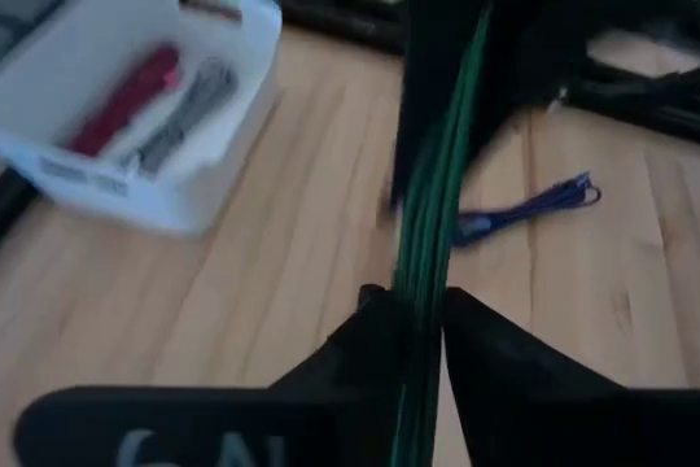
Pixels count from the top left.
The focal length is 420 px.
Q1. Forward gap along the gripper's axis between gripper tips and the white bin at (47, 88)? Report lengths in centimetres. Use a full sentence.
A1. Depth-wise, along the approach, the white bin at (47, 88) lies in front of the fingers by 20.5 centimetres.

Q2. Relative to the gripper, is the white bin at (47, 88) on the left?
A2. Yep

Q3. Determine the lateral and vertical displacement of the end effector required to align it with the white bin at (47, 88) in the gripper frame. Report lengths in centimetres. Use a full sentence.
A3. Aligning the claw with the white bin at (47, 88) in the tool frame takes 24.6 centimetres left and 5.4 centimetres up.

